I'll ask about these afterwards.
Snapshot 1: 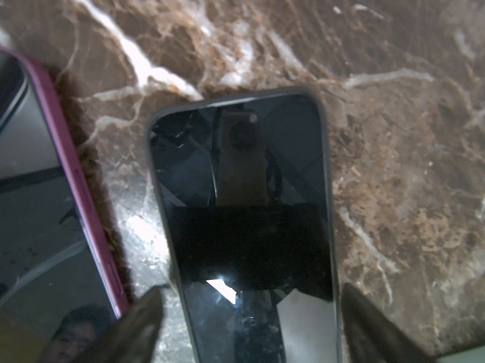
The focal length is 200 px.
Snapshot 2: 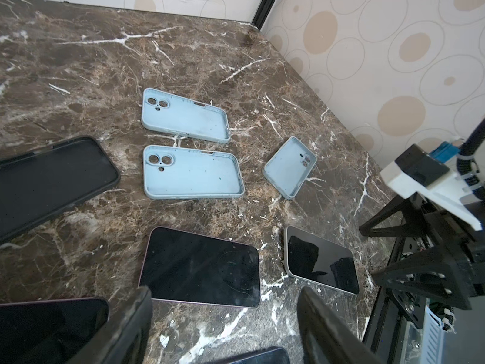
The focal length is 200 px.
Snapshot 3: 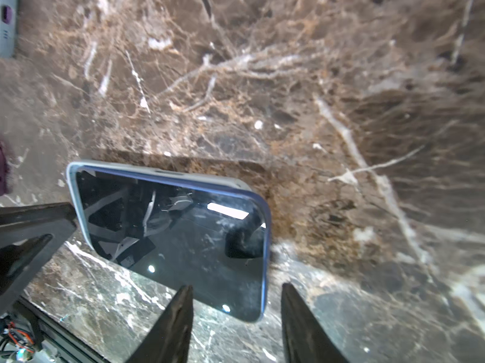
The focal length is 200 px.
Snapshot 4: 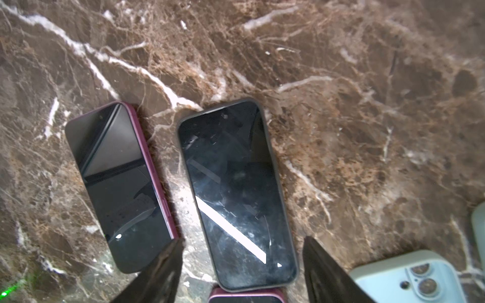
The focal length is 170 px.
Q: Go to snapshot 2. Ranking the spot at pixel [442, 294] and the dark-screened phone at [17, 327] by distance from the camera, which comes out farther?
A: spot at pixel [442, 294]
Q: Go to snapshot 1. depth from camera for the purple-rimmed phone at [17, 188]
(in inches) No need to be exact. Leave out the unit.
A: 4
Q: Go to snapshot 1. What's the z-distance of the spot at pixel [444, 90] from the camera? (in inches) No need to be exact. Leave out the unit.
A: 4
